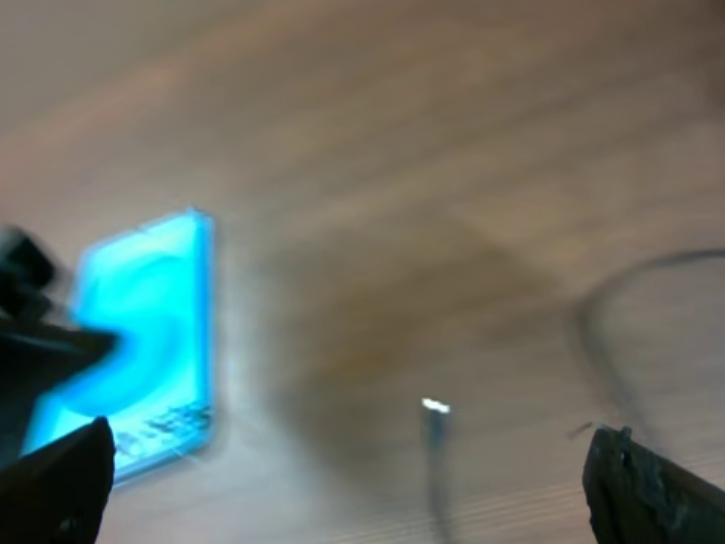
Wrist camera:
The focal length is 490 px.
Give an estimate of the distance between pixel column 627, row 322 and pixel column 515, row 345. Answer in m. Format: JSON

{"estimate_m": 0.083}

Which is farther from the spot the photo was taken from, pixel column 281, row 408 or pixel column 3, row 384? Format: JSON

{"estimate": "pixel column 281, row 408"}

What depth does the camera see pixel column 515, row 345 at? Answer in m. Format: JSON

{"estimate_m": 0.393}

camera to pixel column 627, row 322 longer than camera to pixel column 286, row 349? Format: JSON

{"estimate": false}

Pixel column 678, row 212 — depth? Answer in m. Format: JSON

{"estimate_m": 0.377}

